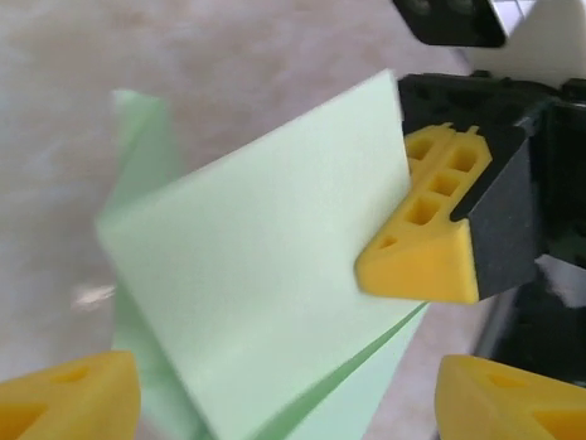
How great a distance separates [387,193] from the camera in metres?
0.151

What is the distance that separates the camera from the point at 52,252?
0.241 meters

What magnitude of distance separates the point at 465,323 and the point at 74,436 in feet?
1.338

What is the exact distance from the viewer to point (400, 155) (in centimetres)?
14.9

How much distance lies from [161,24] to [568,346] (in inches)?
15.44

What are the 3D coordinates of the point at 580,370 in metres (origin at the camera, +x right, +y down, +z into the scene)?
(0.225, 0.117, 0.394)

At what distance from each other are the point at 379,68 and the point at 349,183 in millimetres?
368

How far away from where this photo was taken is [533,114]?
152 millimetres

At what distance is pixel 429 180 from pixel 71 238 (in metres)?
0.183

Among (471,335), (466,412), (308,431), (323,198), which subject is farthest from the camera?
(471,335)

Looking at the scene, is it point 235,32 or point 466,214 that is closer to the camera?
point 466,214

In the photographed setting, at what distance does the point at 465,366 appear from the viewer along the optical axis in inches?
3.34

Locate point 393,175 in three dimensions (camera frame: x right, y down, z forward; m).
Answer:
(0.030, -0.013, 0.150)

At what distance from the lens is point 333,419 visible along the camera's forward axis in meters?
0.162

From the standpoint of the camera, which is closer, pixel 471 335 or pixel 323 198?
pixel 323 198

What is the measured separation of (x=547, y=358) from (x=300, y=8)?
361 millimetres

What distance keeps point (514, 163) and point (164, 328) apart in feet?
0.351

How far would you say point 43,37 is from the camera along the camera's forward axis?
0.271 metres

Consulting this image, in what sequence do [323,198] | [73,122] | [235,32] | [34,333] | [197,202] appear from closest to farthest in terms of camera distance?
[197,202] < [323,198] < [34,333] < [73,122] < [235,32]

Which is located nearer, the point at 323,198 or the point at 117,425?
the point at 117,425

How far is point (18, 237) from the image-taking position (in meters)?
0.233

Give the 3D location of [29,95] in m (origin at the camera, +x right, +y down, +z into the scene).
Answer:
(-0.140, -0.066, 0.257)

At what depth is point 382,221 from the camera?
153mm
